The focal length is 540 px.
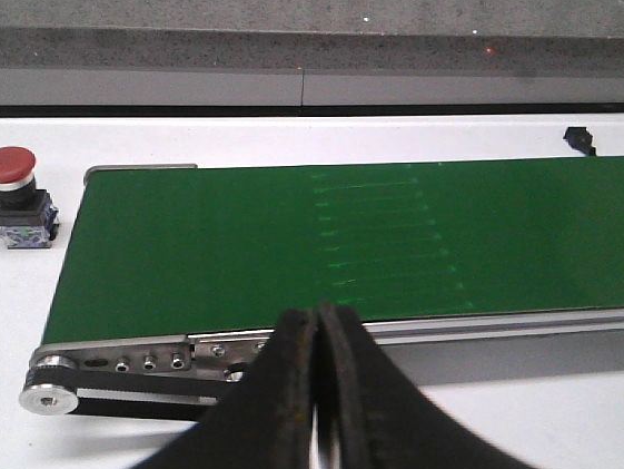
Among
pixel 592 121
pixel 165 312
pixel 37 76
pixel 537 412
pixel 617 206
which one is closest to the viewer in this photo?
pixel 165 312

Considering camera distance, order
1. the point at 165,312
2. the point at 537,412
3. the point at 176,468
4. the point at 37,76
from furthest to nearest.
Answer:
the point at 37,76, the point at 537,412, the point at 165,312, the point at 176,468

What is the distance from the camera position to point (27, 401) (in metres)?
0.276

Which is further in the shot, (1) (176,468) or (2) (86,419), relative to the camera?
(2) (86,419)

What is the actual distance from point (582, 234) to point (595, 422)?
0.123 meters

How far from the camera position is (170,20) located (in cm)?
52.5

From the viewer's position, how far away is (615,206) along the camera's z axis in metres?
0.403

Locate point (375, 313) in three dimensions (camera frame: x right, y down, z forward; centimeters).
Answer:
(3.7, 4.6, 32.0)

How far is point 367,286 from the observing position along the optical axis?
0.334 metres

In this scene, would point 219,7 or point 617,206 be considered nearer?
point 617,206

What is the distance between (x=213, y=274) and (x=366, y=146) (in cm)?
28.1

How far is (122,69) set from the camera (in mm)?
540

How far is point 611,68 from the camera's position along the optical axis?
0.589 m

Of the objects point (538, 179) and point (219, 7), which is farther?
point (219, 7)

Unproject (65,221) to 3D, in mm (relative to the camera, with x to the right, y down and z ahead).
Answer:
(-207, -11, 460)

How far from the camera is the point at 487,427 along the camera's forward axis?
350mm

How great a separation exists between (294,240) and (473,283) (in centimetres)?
11.7

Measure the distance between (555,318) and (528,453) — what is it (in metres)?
0.085

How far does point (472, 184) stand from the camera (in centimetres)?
41.3

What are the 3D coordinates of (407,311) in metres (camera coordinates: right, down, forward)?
(0.056, 0.045, 0.322)

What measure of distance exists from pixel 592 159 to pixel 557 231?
0.342ft

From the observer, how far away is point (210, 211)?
376mm

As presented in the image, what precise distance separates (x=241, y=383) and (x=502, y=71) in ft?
1.883
